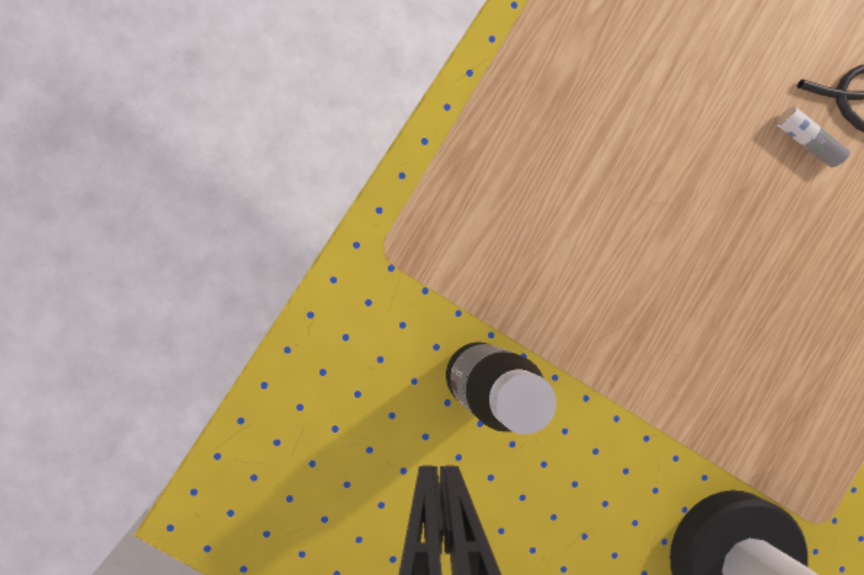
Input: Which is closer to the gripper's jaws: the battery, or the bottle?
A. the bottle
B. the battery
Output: A
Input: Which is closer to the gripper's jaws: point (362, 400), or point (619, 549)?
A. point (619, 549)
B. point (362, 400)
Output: B
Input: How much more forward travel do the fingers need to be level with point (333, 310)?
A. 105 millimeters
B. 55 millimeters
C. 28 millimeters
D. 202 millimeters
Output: D
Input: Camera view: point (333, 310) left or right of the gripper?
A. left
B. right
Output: A
